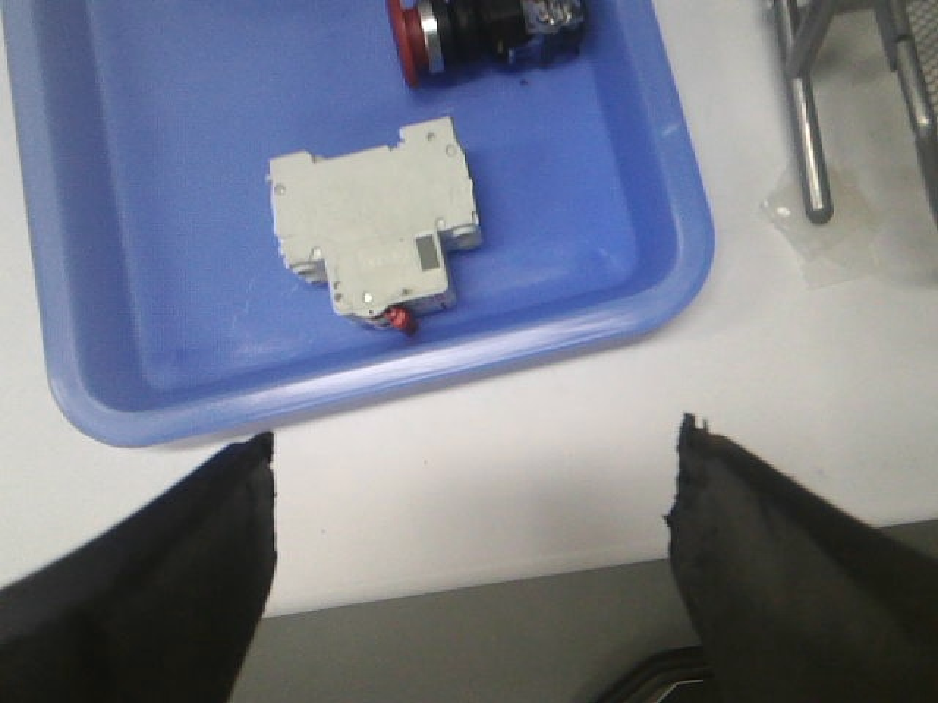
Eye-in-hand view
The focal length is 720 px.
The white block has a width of 7.5 centimetres.
